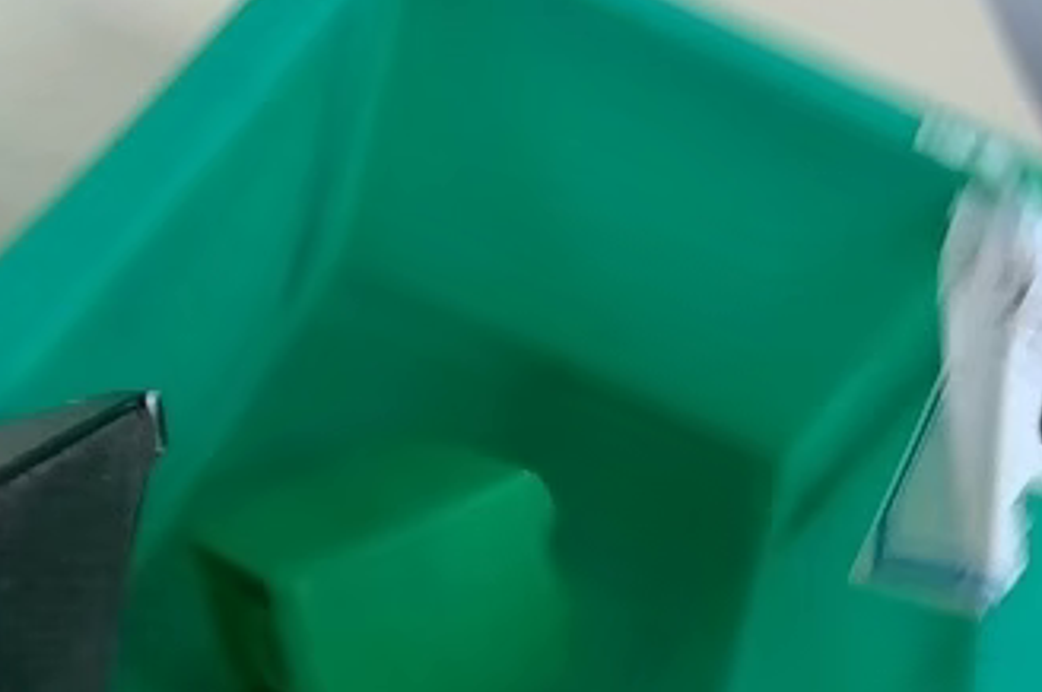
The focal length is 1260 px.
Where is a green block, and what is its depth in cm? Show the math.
Pixel: (389, 601)
Endpoints: (236, 668), (550, 566)
Size in pixels = √((550 − 236)² + (668 − 566)²) = 330 px
Physical size ≈ 5.0 cm
Distance from the camera = focal length × physical size ÷ size in pixels = 1260 × 5.0 ÷ 330 = 19.1 cm
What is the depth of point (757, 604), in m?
0.235
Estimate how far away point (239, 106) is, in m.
0.171
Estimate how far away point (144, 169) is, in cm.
15.7
